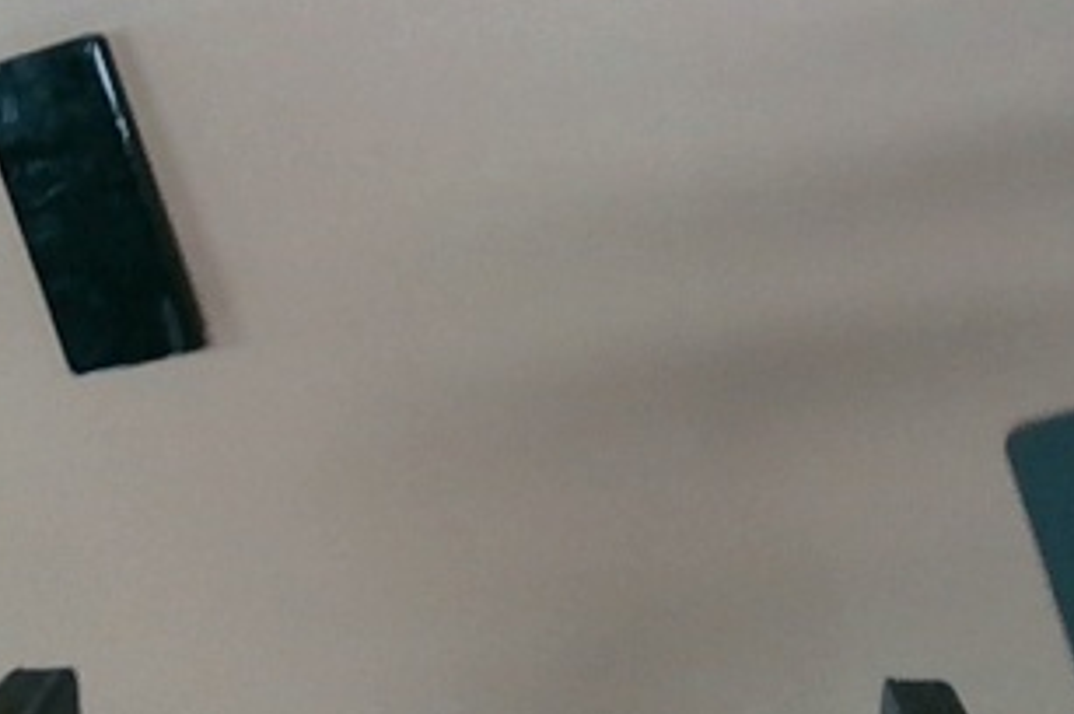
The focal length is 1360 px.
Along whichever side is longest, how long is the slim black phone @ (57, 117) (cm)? 15.3 cm
